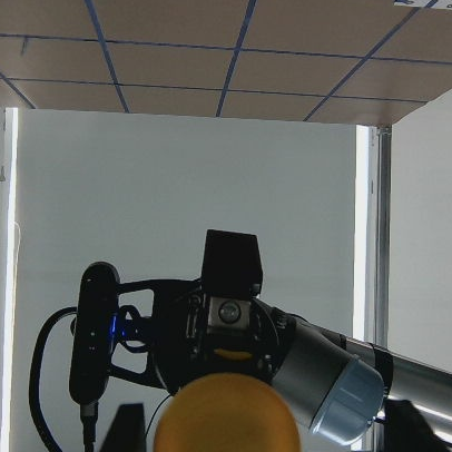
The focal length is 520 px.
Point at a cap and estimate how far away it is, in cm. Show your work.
Pixel: (226, 444)
Opposite edges: (155, 439), (298, 439)
Size in pixels = 298 - 155 = 143 px
Real size: about 4.0 cm
Distance = focal length * real size / size in pixels = 520 * 4.0 / 143 = 14.5 cm
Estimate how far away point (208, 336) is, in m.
0.206
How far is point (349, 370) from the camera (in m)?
0.441
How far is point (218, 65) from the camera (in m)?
1.010
